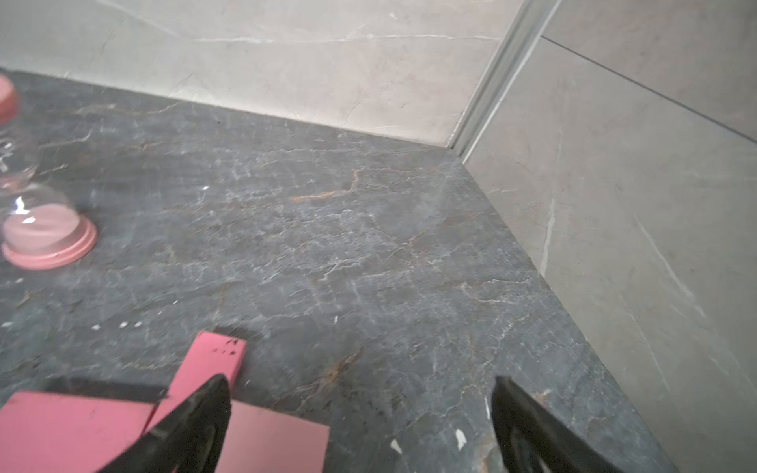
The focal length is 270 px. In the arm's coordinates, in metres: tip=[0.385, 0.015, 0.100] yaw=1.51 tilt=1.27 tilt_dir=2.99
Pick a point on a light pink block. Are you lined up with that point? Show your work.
Light pink block: at (217, 358)
Where the gripper would land if lowered straight down: (329, 436)
Offset right in the picture ~ -0.070 m
Offset up in the picture ~ 0.031 m
Picture right, in the arm's axes = (cos(yaw), sin(yaw)) = (cos(1.51), sin(1.51)) = (0.061, 0.998)
Picture up, in the arm's axes = (-sin(yaw), cos(yaw)) = (-0.998, 0.061)
Move = offset right * picture right + offset up * picture up = -0.070 * (0.061, 0.998) + 0.031 * (-0.998, 0.061) = (-0.035, -0.068) m
Goal = tip + move = (0.385, 0.015) + (-0.035, -0.068) = (0.350, -0.053) m
Length of the move = sqrt((-0.035)**2 + (-0.068)**2) = 0.076 m
Lined up (within 0.02 m)? 0.076 >= 0.02, so no
